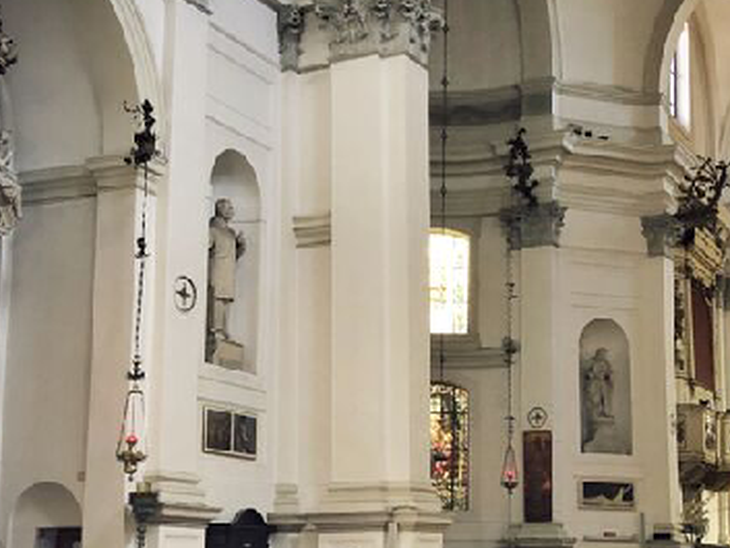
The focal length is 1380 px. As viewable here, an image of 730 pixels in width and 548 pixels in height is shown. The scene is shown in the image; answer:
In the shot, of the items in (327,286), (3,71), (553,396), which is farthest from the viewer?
(553,396)

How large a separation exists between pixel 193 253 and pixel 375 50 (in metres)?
3.33

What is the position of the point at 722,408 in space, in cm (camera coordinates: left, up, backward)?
(-689, -258, -2612)

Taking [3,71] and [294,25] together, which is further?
[294,25]

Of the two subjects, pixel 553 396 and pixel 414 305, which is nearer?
pixel 414 305

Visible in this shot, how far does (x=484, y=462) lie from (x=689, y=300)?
5516 mm

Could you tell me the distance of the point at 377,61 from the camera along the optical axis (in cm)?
1570

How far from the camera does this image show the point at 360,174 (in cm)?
1550

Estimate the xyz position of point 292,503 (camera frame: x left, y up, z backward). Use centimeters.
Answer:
(79, -252, -1518)

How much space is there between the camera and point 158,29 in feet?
46.7

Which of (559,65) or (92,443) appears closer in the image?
(92,443)

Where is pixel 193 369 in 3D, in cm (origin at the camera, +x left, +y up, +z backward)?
(171, -96, -1397)

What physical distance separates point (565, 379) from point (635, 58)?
594 cm

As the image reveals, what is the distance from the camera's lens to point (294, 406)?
50.9ft

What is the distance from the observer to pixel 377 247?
15.2 meters

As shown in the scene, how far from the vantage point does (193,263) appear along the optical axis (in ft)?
46.6

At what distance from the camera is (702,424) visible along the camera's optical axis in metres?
23.4

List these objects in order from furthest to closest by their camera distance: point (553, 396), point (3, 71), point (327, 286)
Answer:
point (553, 396)
point (327, 286)
point (3, 71)

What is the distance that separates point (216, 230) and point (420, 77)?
298 cm

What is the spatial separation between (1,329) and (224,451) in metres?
2.56

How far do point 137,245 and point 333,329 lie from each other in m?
2.71

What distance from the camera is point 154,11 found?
14.2 metres

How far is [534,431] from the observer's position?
21.4 meters
